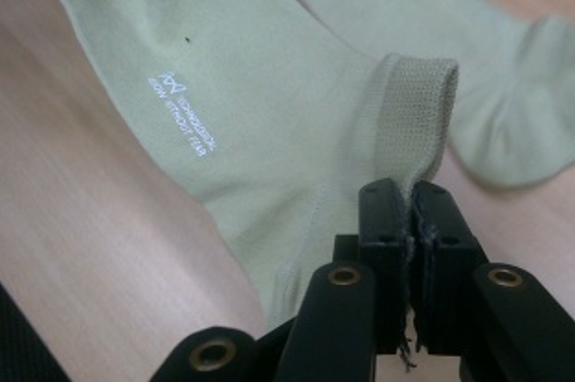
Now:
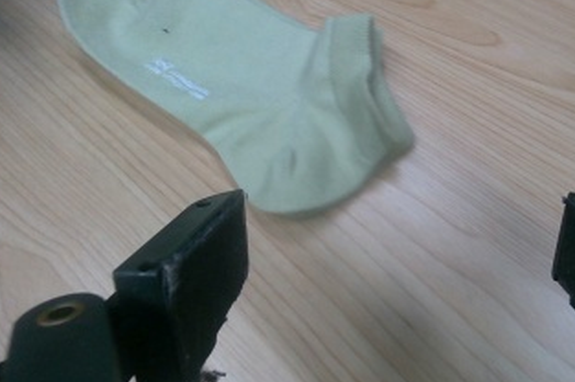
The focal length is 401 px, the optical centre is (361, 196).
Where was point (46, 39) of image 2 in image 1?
out of view
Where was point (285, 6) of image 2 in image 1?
out of view
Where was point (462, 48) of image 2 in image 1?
out of view
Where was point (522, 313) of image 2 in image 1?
out of view
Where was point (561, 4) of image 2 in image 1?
out of view
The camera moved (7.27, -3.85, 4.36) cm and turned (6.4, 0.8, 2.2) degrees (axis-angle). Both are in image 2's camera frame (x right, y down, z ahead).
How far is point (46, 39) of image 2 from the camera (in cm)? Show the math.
Match in image 1: out of view, so can't triangulate
Depth by eye ≈ 21.5 cm
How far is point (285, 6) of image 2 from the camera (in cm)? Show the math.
Match in image 1: out of view, so can't triangulate
Depth by eye ≈ 21.8 cm
